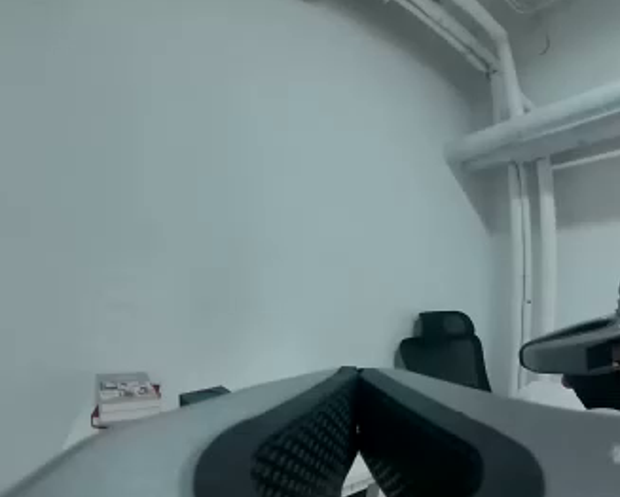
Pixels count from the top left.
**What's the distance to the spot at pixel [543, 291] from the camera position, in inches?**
51.0 in

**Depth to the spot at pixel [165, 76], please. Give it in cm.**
99.0 cm

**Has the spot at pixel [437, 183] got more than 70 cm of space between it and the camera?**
yes

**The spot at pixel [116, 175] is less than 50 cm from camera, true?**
no

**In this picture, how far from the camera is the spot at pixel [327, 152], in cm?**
129.4 cm

